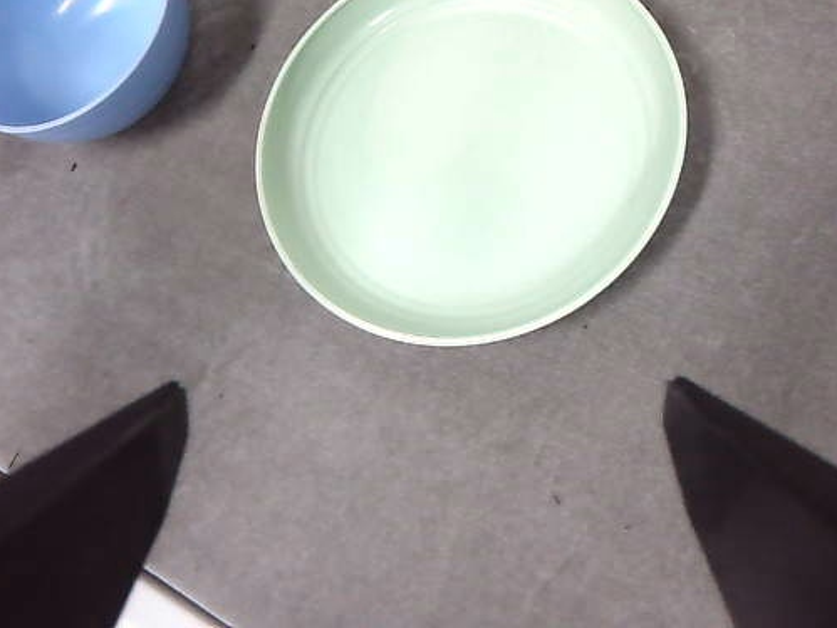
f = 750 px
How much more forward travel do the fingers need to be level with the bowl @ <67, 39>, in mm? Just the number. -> 354
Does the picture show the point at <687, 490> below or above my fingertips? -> Below.
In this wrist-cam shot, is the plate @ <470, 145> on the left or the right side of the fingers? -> right
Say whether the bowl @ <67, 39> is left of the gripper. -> Yes.
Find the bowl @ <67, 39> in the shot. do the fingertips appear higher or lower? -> Lower.
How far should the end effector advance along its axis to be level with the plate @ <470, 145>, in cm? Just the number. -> 25.0
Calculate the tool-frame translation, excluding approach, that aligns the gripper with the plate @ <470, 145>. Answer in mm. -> right: 21 / down: 25
